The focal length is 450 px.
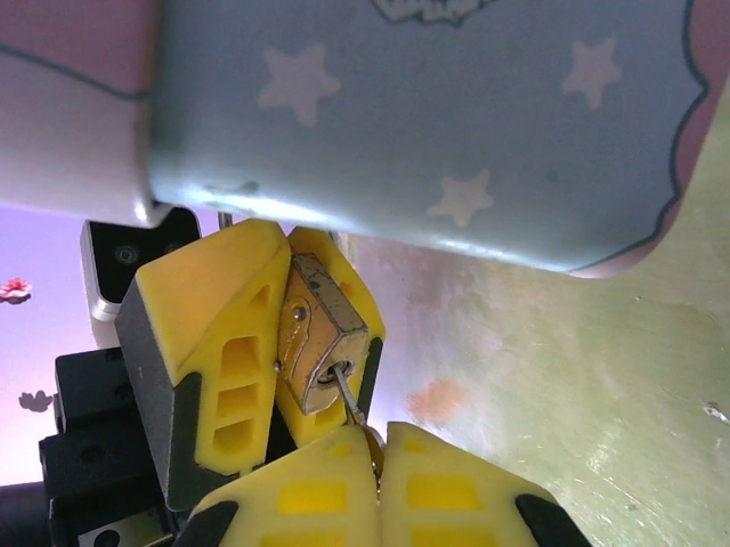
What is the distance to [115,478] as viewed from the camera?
0.125 m

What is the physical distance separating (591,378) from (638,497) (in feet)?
0.091

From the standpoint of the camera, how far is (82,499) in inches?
4.75

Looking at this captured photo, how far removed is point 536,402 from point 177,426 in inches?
4.02

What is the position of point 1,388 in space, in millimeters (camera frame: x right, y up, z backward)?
(-519, -161, -622)

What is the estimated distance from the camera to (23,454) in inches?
24.86

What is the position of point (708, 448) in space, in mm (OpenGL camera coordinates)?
(65, -33, -84)

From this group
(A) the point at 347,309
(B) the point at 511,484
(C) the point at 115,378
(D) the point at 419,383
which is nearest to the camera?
(B) the point at 511,484

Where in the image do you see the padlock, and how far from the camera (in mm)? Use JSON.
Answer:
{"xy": [322, 335], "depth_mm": 94}

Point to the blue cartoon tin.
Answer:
(456,127)

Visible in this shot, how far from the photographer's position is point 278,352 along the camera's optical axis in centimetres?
10.6

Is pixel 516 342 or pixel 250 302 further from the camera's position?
pixel 516 342

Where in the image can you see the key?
[348, 399]

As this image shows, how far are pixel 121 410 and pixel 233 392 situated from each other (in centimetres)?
5.4

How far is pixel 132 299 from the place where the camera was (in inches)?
4.48

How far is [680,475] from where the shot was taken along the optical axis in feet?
0.296

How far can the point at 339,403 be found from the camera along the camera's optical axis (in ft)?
0.419

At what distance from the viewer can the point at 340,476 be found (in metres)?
0.070

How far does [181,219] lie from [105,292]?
45 millimetres
